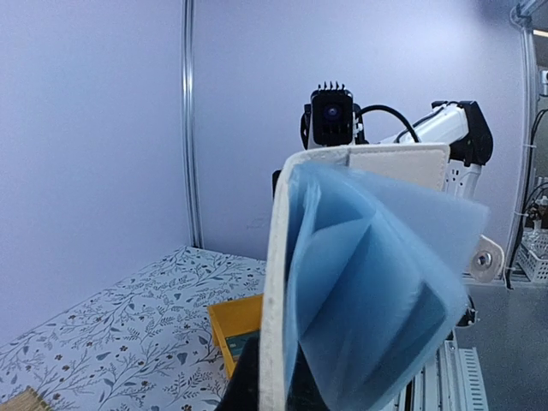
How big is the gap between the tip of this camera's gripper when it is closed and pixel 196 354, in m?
0.47

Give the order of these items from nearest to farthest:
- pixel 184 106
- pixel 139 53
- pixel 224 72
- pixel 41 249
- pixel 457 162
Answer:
pixel 457 162 < pixel 41 249 < pixel 139 53 < pixel 224 72 < pixel 184 106

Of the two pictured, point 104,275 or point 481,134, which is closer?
point 481,134

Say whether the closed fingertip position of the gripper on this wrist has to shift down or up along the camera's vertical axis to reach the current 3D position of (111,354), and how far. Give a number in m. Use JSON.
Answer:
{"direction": "down", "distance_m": 0.241}

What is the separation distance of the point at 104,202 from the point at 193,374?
1.609ft

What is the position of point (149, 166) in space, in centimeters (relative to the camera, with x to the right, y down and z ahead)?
(-36.6, -10.5, 82.3)

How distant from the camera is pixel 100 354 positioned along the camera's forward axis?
44.4 centimetres

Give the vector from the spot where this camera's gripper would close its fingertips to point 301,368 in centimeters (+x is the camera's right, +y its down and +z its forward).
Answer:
(0.8, -0.5, -2.2)

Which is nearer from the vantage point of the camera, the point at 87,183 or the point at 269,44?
the point at 87,183

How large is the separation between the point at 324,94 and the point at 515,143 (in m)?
0.69

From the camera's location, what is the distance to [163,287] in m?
0.71

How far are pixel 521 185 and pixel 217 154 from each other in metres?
0.92

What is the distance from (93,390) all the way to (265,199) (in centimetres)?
69.4

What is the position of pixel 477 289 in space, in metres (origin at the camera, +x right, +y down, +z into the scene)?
(0.542, 0.233, 0.613)

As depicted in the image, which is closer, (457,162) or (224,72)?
(457,162)

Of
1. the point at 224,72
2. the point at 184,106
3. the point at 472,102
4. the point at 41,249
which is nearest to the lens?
the point at 472,102

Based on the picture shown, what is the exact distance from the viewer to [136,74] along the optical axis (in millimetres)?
727

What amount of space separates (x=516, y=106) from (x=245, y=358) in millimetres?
847

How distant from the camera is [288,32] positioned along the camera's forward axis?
2.457ft

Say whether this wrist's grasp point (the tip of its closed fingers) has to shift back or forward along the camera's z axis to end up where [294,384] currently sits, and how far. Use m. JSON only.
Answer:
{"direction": "back", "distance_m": 0.029}

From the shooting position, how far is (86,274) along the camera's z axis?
2.047 feet

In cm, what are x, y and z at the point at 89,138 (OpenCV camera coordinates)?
(-45.1, -15.6, 61.8)

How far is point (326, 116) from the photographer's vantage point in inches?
9.27

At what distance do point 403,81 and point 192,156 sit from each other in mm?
705

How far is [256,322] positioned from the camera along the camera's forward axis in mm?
537

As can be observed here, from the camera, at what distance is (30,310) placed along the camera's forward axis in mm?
469

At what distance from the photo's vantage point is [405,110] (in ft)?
2.23
